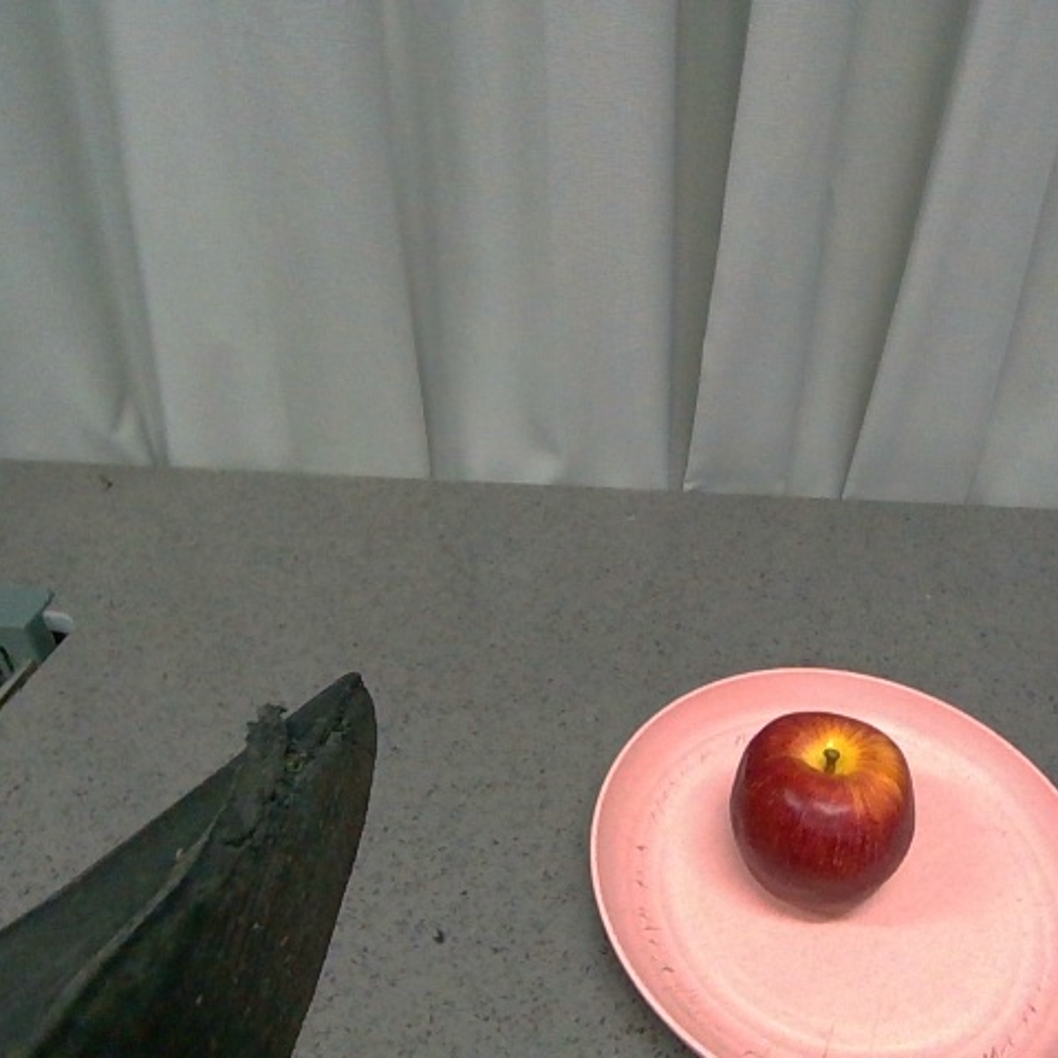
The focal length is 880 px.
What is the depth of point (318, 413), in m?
0.673
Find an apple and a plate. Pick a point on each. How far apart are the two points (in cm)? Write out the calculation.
Apple: pixel (823, 810), depth: about 34.9 cm
Plate: pixel (984, 929), depth: about 38.4 cm
Offset in the image plane: about 10.1 cm
Depth offset = 38.4 - 34.9 = 3.5 cm
Straight-line distance = sqrt(offset in the image plane^2 + depth offset^2) = sqrt(10.1^2 + 3.5^2) = 10.7 cm
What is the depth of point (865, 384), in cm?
66.9
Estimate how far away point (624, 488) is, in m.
0.709
